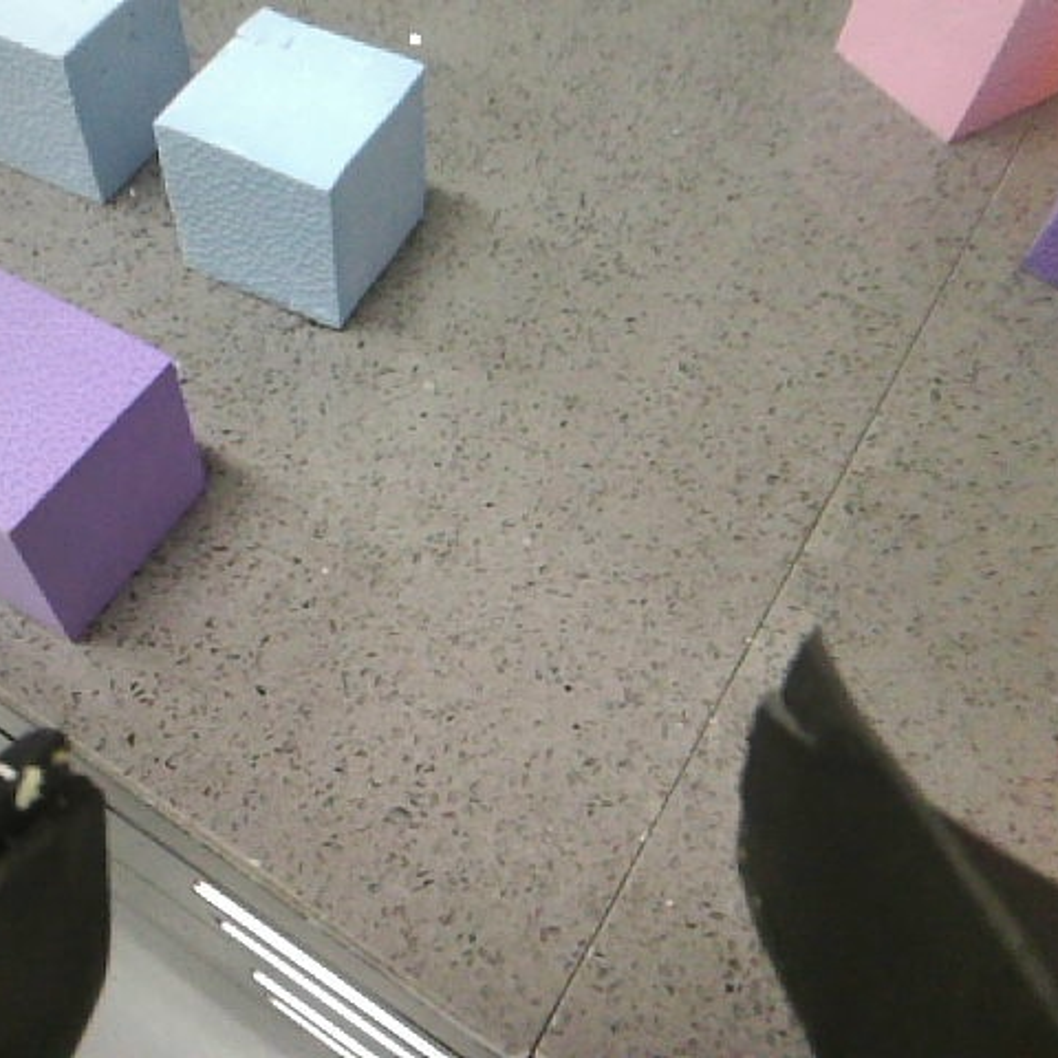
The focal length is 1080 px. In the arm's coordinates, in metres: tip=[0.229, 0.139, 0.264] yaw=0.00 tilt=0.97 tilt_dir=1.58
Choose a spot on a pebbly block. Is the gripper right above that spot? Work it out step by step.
Pebbly block: at (58, 87)
Going straight down, the gripper lands at: (430, 1048)
Offset right in the image ~ -0.108 m
Offset up in the image ~ 0.262 m
Image right, in the arm's axes = (cos(yaw), sin(yaw)) = (cos(0.00), sin(0.00)) = (1.000, 0.000)
Image up, in the arm's axes = (-sin(yaw), cos(yaw)) = (0.000, 1.000)
Move = offset right * image right + offset up * image up = -0.108 * (1.000, 0.000) + 0.262 * (0.000, 1.000) = (-0.108, 0.262) m
New position = tip + move = (0.229, 0.139) + (-0.108, 0.262) = (0.121, 0.401) m
Length of the move = sqrt((-0.108)**2 + 0.262**2) = 0.283 m
Lined up (within 0.02 m)? 0.283 >= 0.02, so no
